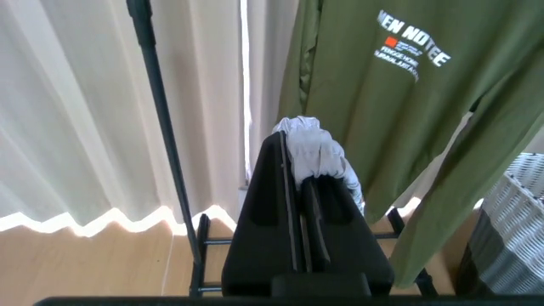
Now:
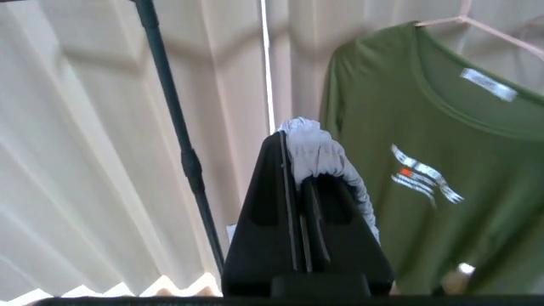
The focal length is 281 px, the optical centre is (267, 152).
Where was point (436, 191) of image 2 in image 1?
[421, 61]
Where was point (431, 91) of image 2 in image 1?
out of view
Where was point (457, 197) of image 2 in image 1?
[444, 58]
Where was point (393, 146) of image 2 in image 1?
[382, 13]
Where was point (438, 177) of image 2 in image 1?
[425, 41]
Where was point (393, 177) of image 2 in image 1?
[377, 52]
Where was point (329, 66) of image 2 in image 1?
out of view
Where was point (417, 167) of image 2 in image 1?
[404, 32]
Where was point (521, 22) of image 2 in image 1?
out of view
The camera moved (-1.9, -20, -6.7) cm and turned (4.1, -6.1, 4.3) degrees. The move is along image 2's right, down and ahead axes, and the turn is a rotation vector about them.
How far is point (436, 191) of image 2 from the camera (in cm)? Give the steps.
Match in image 1: (421, 61)
Lens distortion: small
With the camera's turn undone = (421, 61) rotated by (-4.1, 6.1, -4.3) degrees = (451, 65)
Parallax in y = 65 - 191 = -126 px
Pixels from centre = 65 - 152 = -87 px
Depth = (focal length * move down - pixels from centre * move ahead) / parallax = (281 * (-20) - (-87) * (-6.7)) / (-126) = (-5620 - 582.9) / (-126) = -6202.9 / (-126) = 49.2 cm
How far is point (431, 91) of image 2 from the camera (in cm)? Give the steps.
Match in image 1: out of view, so can't triangulate
Estimated depth ≈ 41.6 cm
